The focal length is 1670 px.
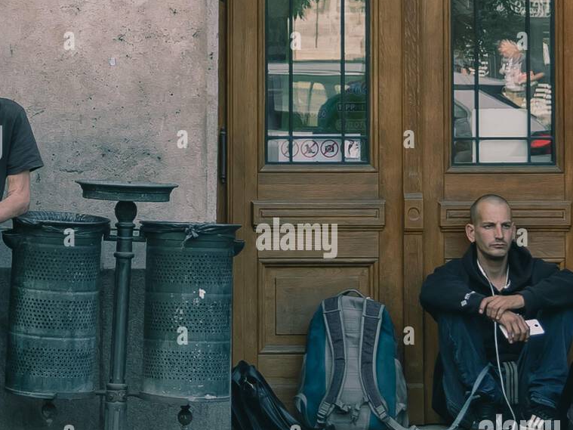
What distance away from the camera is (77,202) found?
26.8 feet

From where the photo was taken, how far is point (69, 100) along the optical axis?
8.16 meters

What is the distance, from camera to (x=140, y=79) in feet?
26.9

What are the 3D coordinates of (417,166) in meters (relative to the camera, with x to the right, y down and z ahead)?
(0.70, -0.26, 8.91)

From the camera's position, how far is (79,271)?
7.66 meters

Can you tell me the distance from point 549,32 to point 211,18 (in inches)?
76.6

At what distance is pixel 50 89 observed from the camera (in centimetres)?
814

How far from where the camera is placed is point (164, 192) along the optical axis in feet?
25.2

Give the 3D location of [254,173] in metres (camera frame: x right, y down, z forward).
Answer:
(-0.17, -0.22, 8.80)

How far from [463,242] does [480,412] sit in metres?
0.94

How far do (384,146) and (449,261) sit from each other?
27.8 inches

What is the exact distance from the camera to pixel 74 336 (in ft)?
25.1

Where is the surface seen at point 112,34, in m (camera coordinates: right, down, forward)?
(-0.85, -0.88, 8.18)

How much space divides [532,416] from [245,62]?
7.76ft

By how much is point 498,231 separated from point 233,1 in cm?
183

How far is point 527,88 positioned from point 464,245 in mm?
924

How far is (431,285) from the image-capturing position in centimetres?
861

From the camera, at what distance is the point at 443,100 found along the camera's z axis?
8936 millimetres
